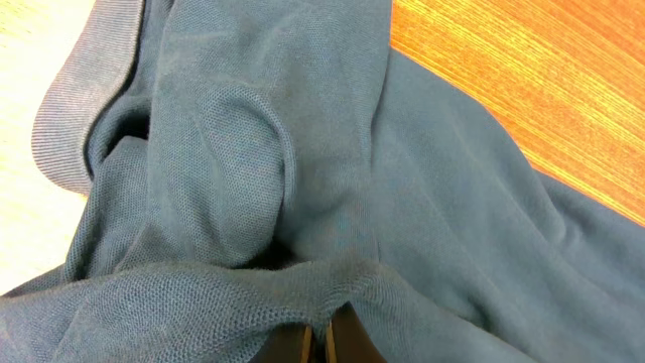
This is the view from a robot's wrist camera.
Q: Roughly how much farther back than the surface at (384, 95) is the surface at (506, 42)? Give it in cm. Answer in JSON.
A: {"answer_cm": 5.0}
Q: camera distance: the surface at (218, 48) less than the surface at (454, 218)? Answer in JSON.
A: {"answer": true}
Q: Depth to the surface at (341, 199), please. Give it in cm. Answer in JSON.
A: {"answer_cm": 17.7}
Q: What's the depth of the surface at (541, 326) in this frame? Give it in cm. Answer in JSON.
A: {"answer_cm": 22.3}
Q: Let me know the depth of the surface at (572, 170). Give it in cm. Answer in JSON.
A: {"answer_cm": 26.2}
